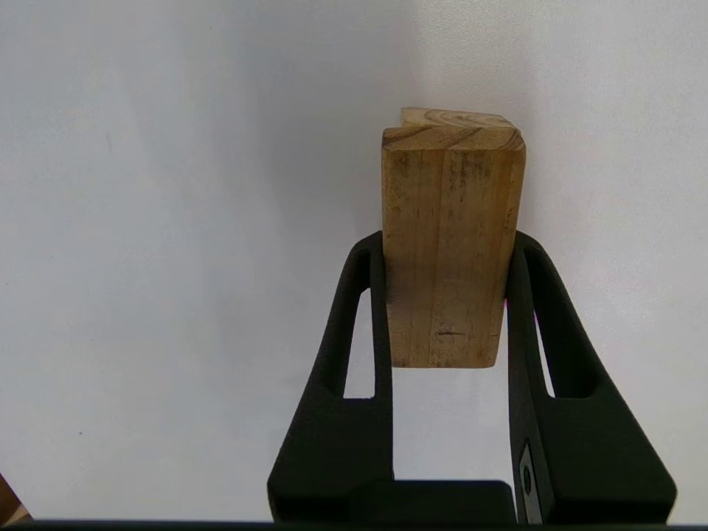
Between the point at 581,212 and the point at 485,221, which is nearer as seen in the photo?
the point at 485,221

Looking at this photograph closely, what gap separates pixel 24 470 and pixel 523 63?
287mm

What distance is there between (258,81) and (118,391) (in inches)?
5.94

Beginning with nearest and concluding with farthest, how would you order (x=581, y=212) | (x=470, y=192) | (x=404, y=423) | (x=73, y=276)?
(x=470, y=192) → (x=581, y=212) → (x=73, y=276) → (x=404, y=423)

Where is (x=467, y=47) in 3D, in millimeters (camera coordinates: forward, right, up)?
(157, 38, 73)

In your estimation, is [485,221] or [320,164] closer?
[485,221]

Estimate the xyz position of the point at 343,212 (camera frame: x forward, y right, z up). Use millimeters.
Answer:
(183, -4, 20)

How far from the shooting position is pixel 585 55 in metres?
0.16

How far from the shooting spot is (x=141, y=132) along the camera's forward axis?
0.573ft

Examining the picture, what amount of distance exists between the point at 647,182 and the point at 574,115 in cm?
4.1

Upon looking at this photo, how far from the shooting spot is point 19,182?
184 millimetres

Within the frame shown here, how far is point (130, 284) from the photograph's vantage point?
20.0 centimetres

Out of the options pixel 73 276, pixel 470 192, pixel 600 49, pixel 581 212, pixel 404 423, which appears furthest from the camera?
pixel 404 423

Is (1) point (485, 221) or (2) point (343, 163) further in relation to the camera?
(2) point (343, 163)

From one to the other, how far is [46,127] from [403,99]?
0.410 feet

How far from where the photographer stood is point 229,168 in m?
0.18

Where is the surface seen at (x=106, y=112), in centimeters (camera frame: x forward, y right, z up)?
(17.2, -8.5, 5.3)

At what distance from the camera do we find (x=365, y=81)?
16.3 cm

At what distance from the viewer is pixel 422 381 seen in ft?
0.70

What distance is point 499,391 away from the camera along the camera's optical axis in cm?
21.4

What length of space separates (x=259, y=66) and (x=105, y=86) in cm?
5.3

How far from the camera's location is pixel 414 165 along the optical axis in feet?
0.38

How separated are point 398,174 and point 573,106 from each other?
0.09 metres
